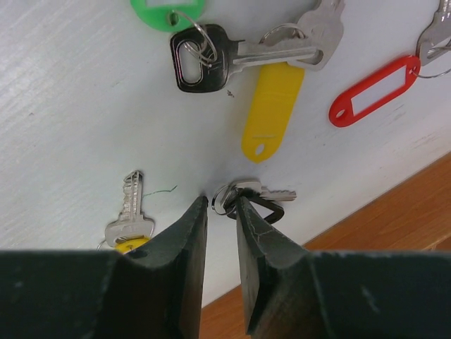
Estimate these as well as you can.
<question>From which side of the photo should a sideways-moving cover start so that the silver key at x=132, y=225 stays visible longer than the yellow key at x=280, y=80, left or right?</question>
<answer>right</answer>
<question>Suppose the image is rotated so its right edge becomes the top edge. Would the green tag at x=156, y=13 be above or below the yellow key at x=280, y=80?</question>
<answer>below</answer>
<question>Does a leftward nudge carry the silver key at x=132, y=225 toward the centre or away from the centre of the image?</question>
<answer>away from the centre</answer>
